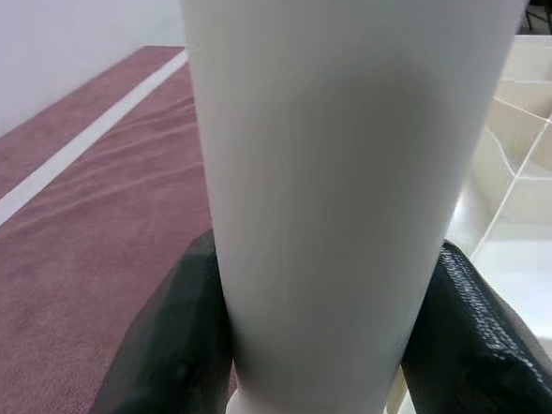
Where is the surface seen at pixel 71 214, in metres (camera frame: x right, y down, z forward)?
(-0.163, 0.006, 0.303)

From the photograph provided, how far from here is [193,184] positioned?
33.1cm

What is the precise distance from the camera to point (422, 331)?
6.7cm

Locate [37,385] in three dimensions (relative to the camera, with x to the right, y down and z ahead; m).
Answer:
(-0.122, 0.091, 0.195)

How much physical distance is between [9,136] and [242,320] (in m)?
0.461

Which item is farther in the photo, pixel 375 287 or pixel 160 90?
pixel 160 90

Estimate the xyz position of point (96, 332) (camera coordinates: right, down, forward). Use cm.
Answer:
(-10.2, 7.2, 21.8)

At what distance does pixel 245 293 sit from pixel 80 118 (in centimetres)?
45.8

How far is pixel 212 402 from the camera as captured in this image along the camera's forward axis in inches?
2.37

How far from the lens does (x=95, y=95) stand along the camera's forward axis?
49.7 centimetres

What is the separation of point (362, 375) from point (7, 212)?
0.338 meters

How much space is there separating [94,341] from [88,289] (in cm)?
4.0

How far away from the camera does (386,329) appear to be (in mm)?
62

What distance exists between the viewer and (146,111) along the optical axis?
1.485 feet

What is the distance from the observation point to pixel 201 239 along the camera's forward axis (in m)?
0.077

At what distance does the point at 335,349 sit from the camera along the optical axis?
0.202 feet

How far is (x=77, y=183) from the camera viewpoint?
33.8 centimetres

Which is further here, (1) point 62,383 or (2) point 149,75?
(2) point 149,75

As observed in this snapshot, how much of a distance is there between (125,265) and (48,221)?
0.091 meters

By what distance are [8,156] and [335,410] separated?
1.396 ft

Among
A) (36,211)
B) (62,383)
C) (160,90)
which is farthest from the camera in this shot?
(160,90)

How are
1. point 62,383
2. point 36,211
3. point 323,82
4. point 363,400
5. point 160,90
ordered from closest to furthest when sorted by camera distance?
point 323,82
point 363,400
point 62,383
point 36,211
point 160,90
